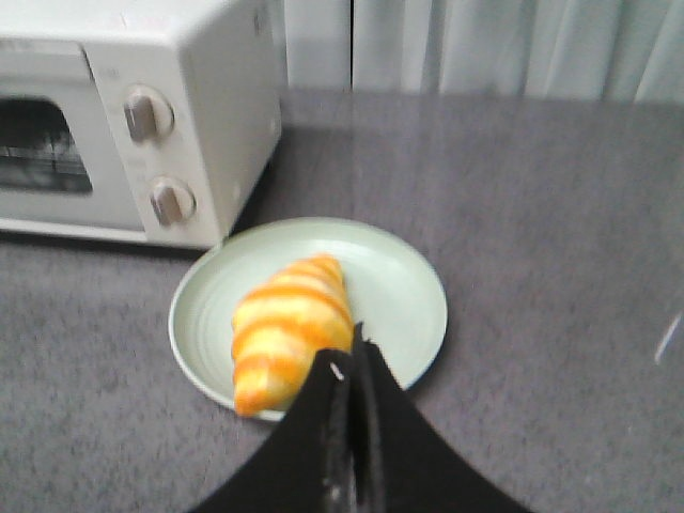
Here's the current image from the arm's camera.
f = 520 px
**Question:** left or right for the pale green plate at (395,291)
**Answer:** Right.

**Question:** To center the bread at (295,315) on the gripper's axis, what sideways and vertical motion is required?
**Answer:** Left: 0.032 m and down: 0.088 m.

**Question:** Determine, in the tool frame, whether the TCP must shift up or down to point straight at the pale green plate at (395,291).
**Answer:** Down.

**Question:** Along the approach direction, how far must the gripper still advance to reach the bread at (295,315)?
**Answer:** 0.196 m.

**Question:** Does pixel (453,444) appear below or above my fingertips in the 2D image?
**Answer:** Below.

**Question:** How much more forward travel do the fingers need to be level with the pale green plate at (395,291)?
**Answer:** 0.283 m.

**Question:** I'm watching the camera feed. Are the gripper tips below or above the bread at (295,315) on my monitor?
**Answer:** Below.

